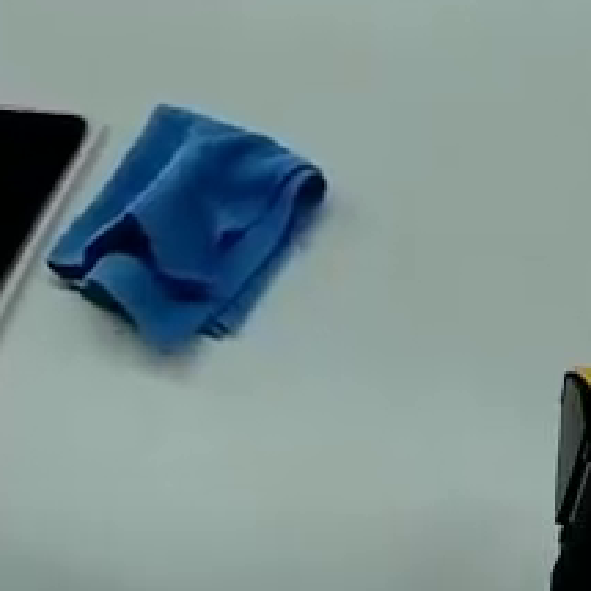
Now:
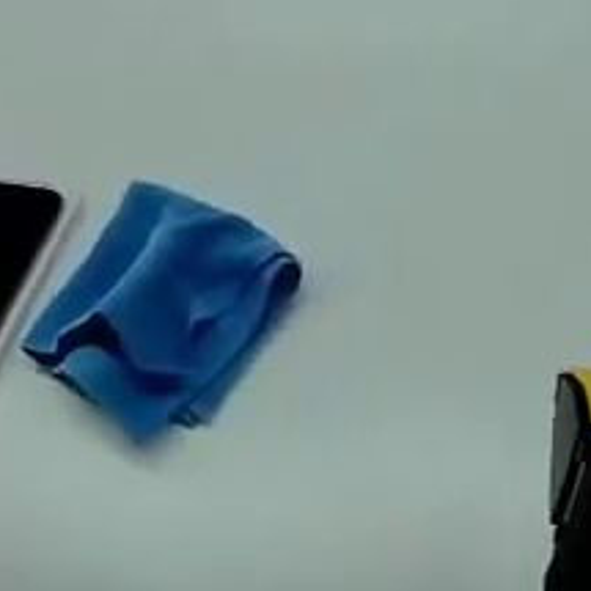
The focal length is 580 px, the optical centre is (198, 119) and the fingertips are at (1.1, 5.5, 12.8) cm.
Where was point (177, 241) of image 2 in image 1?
[204, 156]
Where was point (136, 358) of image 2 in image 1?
[164, 265]
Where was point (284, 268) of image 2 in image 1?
[308, 179]
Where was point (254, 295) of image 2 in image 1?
[280, 206]
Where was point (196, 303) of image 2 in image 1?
[223, 215]
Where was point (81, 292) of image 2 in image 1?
[109, 203]
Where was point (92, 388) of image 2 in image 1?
[120, 294]
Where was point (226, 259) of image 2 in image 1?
[251, 175]
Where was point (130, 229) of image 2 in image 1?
[157, 146]
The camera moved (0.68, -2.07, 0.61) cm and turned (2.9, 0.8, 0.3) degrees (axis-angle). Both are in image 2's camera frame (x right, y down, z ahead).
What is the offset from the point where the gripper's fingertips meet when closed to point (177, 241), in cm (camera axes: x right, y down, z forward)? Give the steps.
Match in image 1: (204, 156)
Lens distortion: small
With the camera's turn undone = (204, 156) rotated by (-2.9, -0.8, -0.3) degrees = (196, 186)
Shift in y = 186 - 241 = -55 px
Pixels from centre = 186 - 119 = 67 px
Depth = (focal length * move down - pixels from centre * move ahead) / shift = (580 * (-2.07) - 67 * 0.61) / (-55) = (-1200.6 - 40.87) / (-55) = -1241.47 / (-55) = 22.6 cm
Right of the camera = (x - centre x) * depth / focal length = (177 - 198) * 22.6 / 580 = -0.8 cm
Down from the camera = (y - centre y) * depth / focal length = (241 - 119) * 22.6 / 580 = 4.8 cm
Offset = (right, down, depth) - fingertips = (-0.8, 4.8, 22.6) - (1.1, 5.5, 12.8) = (-1.9, -0.7, 9.8) cm
Between the fingers? no
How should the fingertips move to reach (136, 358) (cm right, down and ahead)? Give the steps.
Match in image 1: (164, 265)
Lens distortion: too large to triangulate
Depth by eye: about 19.5 cm
Right of the camera: about -2.2 cm
Down from the camera: about 8.6 cm
Offset = (right, down, depth) - fingertips = (-2.2, 8.6, 19.5) - (1.1, 5.5, 12.8) = (-3.3, 3.1, 6.7) cm
Between the fingers? no
